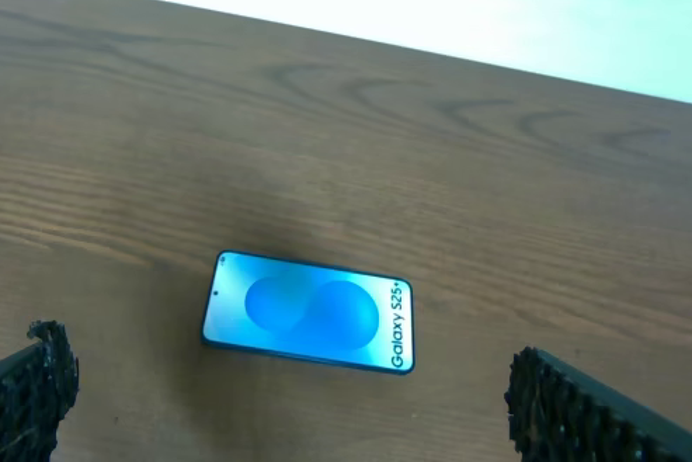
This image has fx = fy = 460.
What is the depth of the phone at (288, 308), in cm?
34.7
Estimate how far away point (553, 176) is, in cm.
47.4
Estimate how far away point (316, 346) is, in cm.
32.9
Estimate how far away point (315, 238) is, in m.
0.389
